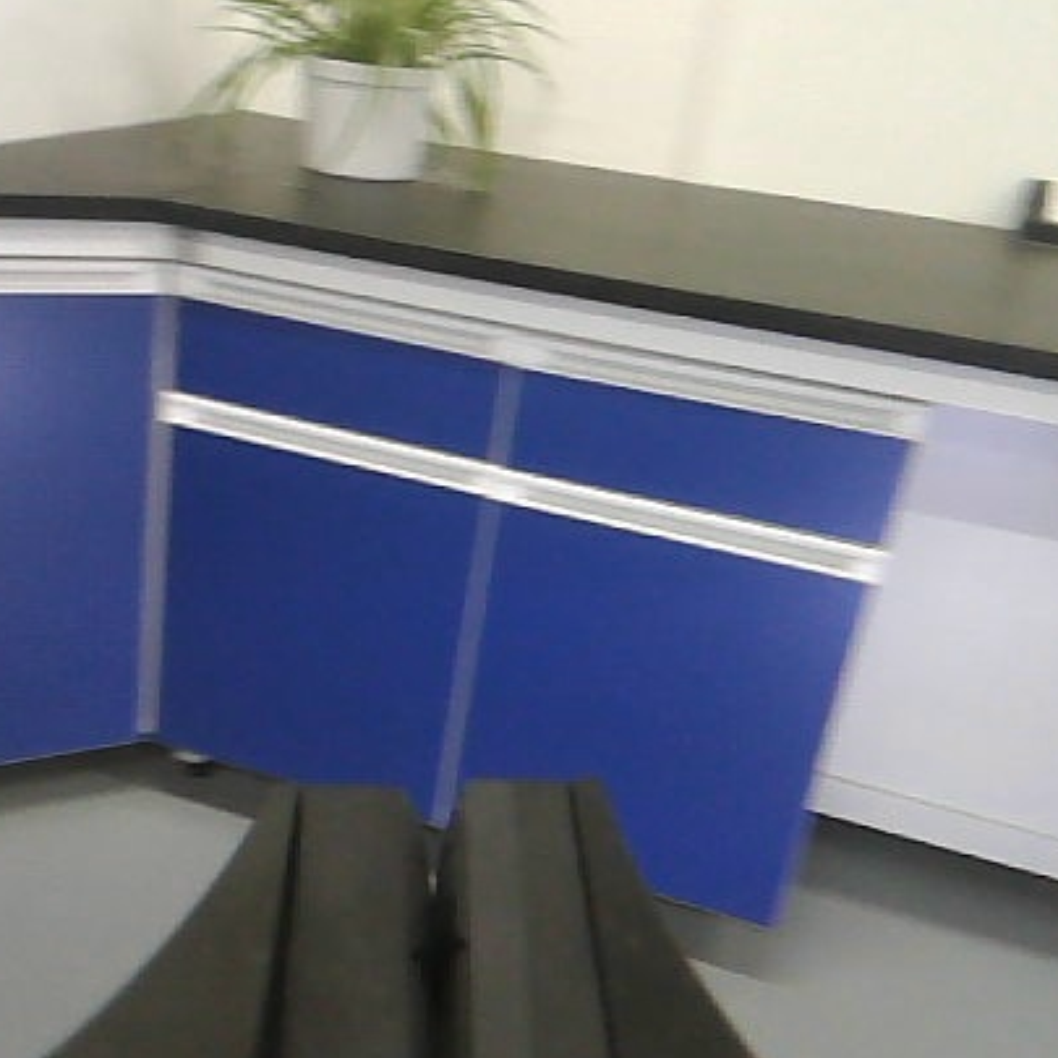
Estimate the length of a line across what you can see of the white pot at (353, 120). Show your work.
Actual span ~ 15.7 cm
Edge pixels: (304, 116), (432, 129)
Apparent span = sqrt((432 - 304)**2 + (129 - 116)**2) = 129 px
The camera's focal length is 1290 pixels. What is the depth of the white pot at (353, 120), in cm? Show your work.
Distance = focal length * actual span / apparent span = 1290 * 15.7 / 129 = 157.0 cm
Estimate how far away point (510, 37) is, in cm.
187.7
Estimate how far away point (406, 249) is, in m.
1.28
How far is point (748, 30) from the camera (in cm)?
176.7
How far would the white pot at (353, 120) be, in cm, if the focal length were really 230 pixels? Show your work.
Distance = focal length * actual span / apparent span = 230 * 15.7 / 129 = 28.0 cm
